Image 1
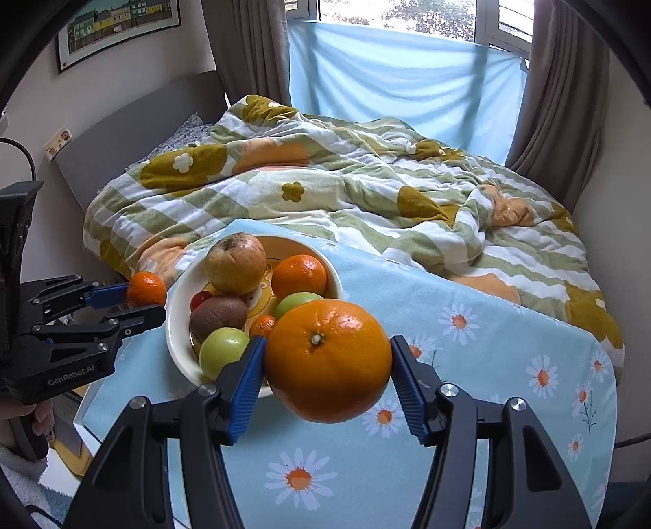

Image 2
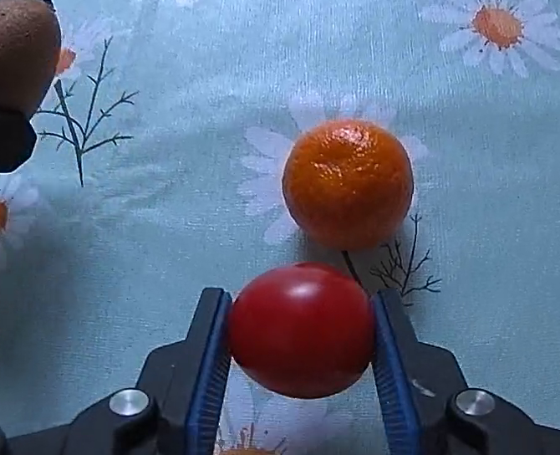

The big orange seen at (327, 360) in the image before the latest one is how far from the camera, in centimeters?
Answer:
9.0 centimeters.
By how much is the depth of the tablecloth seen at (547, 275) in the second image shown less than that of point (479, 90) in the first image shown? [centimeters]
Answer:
68.1 centimeters.
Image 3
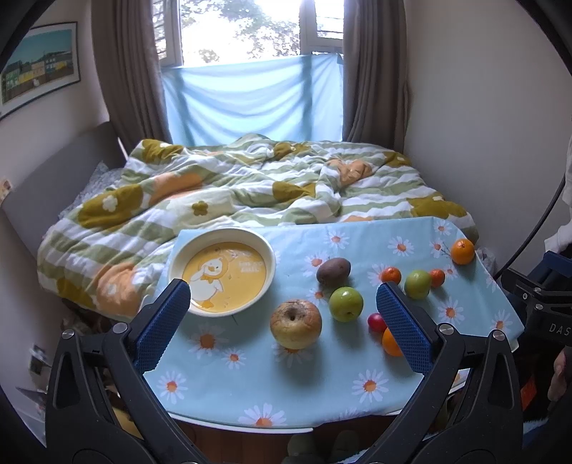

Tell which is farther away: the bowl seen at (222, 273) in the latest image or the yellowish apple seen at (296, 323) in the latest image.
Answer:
The bowl.
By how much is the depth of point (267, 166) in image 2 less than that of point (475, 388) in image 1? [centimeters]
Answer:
4.0 centimeters.
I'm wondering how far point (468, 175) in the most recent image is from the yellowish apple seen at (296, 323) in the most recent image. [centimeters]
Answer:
104.0 centimeters.
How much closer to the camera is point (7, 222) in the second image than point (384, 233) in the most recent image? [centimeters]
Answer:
28.4 centimeters.
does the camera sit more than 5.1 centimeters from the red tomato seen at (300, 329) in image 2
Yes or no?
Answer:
Yes.
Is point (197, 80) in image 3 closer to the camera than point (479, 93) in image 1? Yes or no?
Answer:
No.
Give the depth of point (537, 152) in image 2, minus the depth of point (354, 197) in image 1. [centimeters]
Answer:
-51.1 centimeters.
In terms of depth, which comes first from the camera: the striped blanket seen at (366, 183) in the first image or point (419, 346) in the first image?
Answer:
Point (419, 346) in the first image.
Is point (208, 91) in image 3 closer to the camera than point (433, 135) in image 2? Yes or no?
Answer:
No.
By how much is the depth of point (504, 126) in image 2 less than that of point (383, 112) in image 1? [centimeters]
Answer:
99.0 centimeters.
